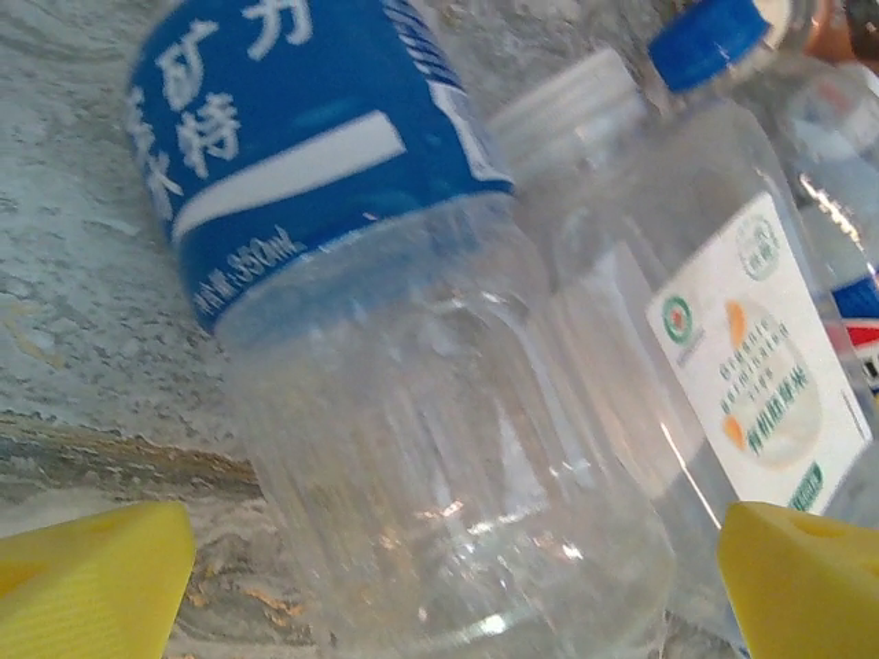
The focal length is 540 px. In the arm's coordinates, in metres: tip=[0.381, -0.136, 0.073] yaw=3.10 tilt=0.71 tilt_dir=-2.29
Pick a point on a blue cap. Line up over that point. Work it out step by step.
Blue cap: pixel (708, 28)
Spot straight below the gripper: (353, 478)
Error right in the image ≈ 0.090 m
Error up in the image ≈ 0.128 m
Image right, in the arm's axes = (cos(yaw), sin(yaw)) = (cos(3.10), sin(3.10)) = (-0.999, 0.042)
Image up, in the arm's axes = (-sin(yaw), cos(yaw)) = (-0.042, -0.999)
Move = error right × image right + error up × image up = 0.090 × (-0.999, 0.042) + 0.128 × (-0.042, -0.999) = (-0.095, -0.124) m
Goal = tip + move = (0.381, -0.136) + (-0.095, -0.124) = (0.286, -0.260) m
Distance to move = √((-0.095)² + (-0.124)²) = 0.156 m
Lined up before moving (within 0.02 m)? 0.156 ≥ 0.02, so no
